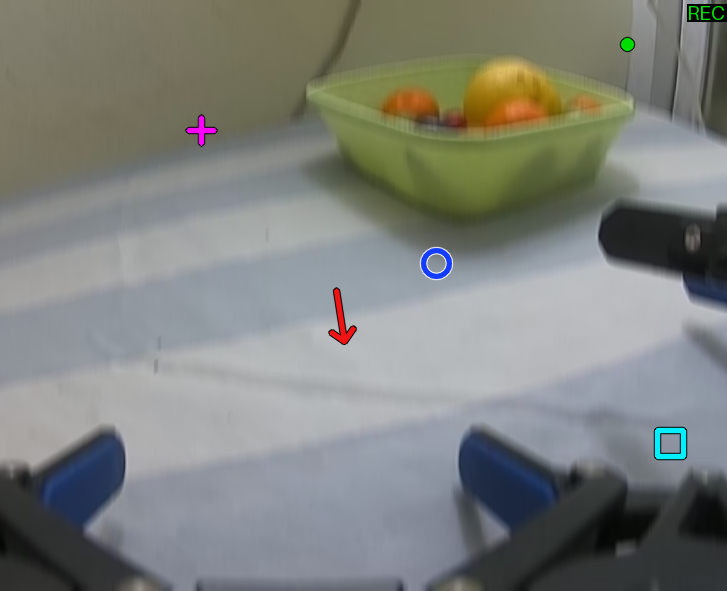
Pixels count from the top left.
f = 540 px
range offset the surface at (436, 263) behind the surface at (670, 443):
9.5 cm
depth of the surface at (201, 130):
47.6 cm
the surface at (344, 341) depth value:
21.5 cm
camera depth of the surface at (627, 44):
56.7 cm
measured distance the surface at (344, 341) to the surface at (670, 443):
13.3 cm
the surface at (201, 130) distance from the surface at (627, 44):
52.7 cm
